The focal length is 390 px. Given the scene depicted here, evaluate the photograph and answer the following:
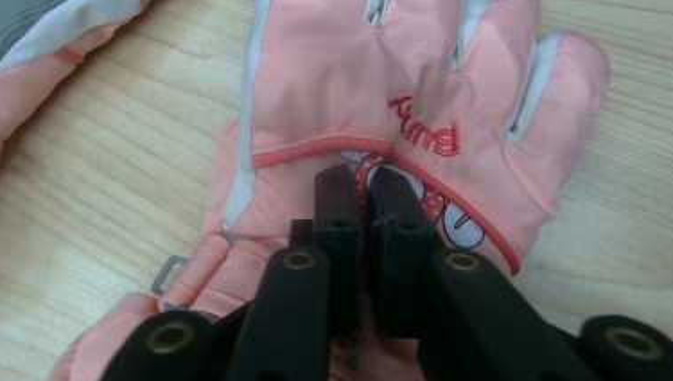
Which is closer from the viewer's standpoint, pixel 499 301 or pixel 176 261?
pixel 499 301

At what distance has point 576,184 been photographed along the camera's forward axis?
0.132m

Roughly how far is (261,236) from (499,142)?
64mm

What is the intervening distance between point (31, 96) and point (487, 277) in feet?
0.492

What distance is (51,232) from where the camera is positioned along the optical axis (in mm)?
129

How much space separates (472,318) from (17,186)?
0.510ft

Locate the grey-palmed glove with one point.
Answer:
(20, 29)

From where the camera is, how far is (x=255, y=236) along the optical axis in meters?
0.098

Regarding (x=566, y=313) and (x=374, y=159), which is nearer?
(x=374, y=159)

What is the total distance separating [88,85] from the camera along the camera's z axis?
144mm

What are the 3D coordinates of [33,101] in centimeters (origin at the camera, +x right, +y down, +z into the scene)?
(-10.5, -3.1, 12.9)

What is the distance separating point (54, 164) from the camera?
0.136 metres

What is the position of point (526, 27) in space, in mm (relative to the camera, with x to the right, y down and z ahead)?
(51, -44, 107)

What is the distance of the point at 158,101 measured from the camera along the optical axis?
0.142 meters

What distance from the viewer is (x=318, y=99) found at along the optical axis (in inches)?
3.75

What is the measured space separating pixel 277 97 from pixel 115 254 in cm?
8.0

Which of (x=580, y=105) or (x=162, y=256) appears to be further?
(x=162, y=256)

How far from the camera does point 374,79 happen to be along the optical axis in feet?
0.319
